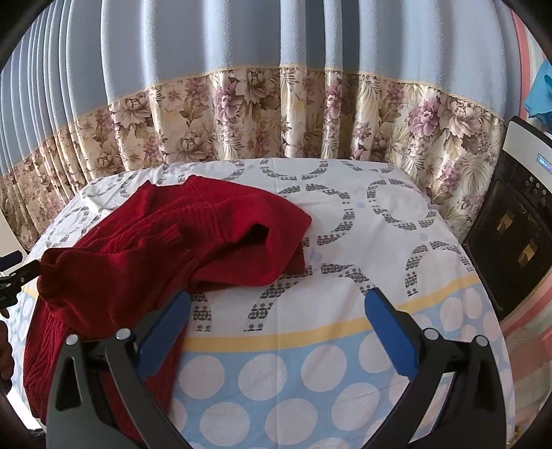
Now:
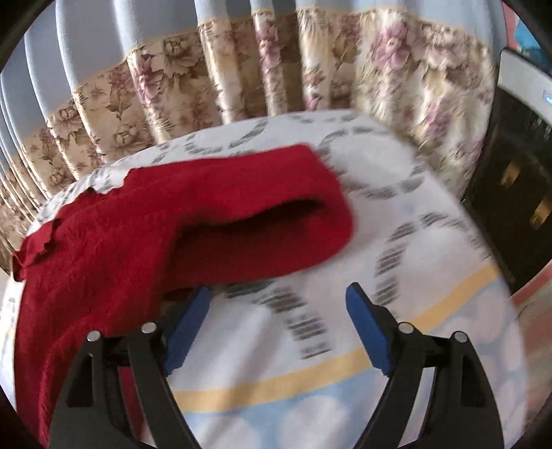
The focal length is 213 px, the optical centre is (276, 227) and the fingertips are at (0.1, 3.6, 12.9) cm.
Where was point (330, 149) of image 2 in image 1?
[374, 194]
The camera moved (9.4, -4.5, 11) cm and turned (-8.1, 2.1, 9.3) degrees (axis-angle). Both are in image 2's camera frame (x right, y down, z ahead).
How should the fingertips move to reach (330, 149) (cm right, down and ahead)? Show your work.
Same point in image 1: (374, 194)
Lens distortion: too large to triangulate
Depth ≈ 27.7 cm
Right of the camera ≈ 7.5 cm
Down from the camera ≈ -10.8 cm
From the fingertips = (right, down, depth) - fingertips = (7.5, -10.8, 27.7) - (0.1, 3.6, 12.9) = (7.4, -14.4, 14.8) cm
Would closing now pinch that exact spot? no
